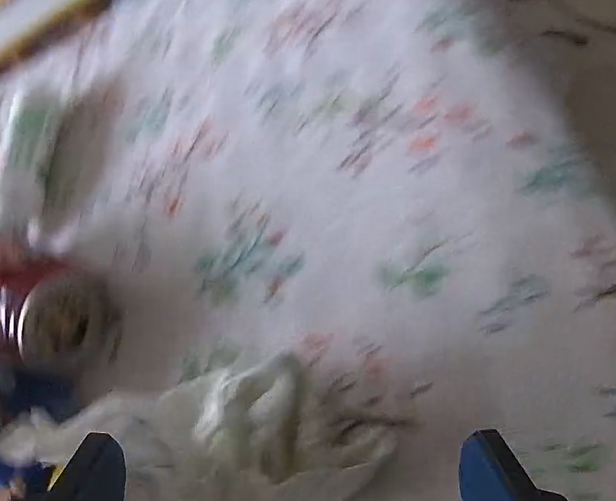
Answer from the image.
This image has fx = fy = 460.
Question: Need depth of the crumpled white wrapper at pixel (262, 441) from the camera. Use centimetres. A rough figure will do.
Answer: 14 cm

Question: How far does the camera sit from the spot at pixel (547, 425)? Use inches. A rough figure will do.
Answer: 5 in

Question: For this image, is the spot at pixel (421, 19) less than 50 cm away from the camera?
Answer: yes

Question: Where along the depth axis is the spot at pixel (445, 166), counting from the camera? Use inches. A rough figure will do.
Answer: 7 in

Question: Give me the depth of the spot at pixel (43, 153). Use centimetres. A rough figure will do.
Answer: 27 cm

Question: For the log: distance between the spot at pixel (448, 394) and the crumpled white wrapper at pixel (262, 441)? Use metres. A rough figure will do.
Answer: 0.06 m

